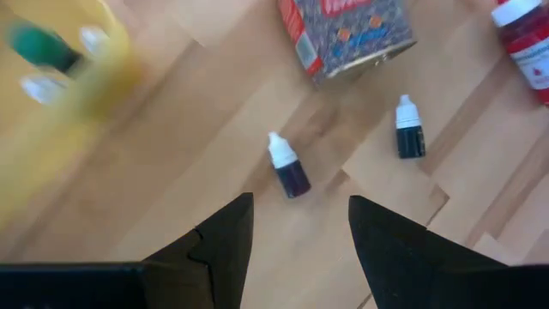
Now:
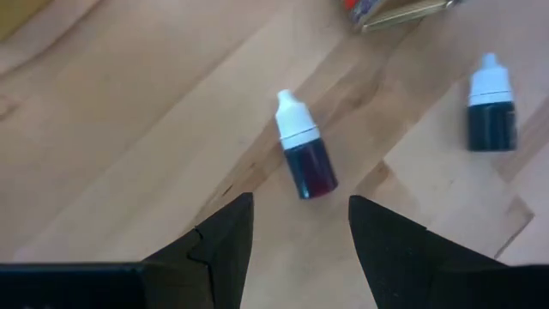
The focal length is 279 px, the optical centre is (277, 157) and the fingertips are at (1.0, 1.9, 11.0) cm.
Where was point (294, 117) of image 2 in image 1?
[280, 148]
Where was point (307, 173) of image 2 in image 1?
[290, 182]
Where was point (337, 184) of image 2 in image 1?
[310, 188]
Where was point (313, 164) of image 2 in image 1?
[293, 176]
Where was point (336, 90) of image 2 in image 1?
[307, 127]
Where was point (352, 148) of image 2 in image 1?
[320, 163]
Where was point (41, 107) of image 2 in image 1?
[127, 153]
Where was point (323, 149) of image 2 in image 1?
[300, 166]
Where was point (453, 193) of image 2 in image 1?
[391, 187]
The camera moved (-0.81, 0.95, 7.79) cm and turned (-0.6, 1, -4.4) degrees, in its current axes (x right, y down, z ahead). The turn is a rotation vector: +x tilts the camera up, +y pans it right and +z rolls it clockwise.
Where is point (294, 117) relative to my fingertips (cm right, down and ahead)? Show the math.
Same point in image 1: (280, 148)
Lens distortion: small
Corrected for the turn = (280, 148) rotated by (0.6, -1, 4.4) degrees = (276, 145)
Disparity in y = 145 - 117 = 28 px
Pixels from centre = 145 - 157 = -12 px
Depth = (focal length * move down - pixels from centre * move ahead) / disparity = (279 * 0.95 - (-12) * 7.79) / 28 = (265.05 - (-93.48)) / 28 = 358.53 / 28 = 12.8 cm
Right of the camera = (x - centre x) * depth / focal length = (294 - 277) * 12.8 / 279 = 0.8 cm
Down from the camera = (y - centre y) * depth / focal length = (117 - 157) * 12.8 / 279 = -1.8 cm
From the fingertips = (right, down, depth) - fingertips = (0.8, -1.8, 12.8) - (1.0, 1.9, 11.0) = (-0.2, -3.7, 1.8) cm
Between the fingers? no
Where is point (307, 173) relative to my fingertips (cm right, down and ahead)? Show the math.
Same point in image 1: (290, 182)
Lens distortion: small
Corrected for the turn = (290, 182) rotated by (0.6, -1, 4.4) degrees = (283, 180)
Disparity in x = 283 - 307 = -24 px
Pixels from centre = 283 - 277 = 6 px
Depth = (focal length * move right - pixels from centre * move ahead) / disparity = (279 * (-0.81) - 6 * 7.79) / (-24) = (-225.99 - 46.74) / (-24) = -272.73 / (-24) = 11.4 cm
Right of the camera = (x - centre x) * depth / focal length = (307 - 277) * 11.4 / 279 = 1.2 cm
Down from the camera = (y - centre y) * depth / focal length = (173 - 157) * 11.4 / 279 = 0.7 cm
From the fingertips = (right, down, depth) - fingertips = (1.2, 0.7, 11.4) - (1.0, 1.9, 11.0) = (0.2, -1.2, 0.4) cm
Between the fingers? maybe
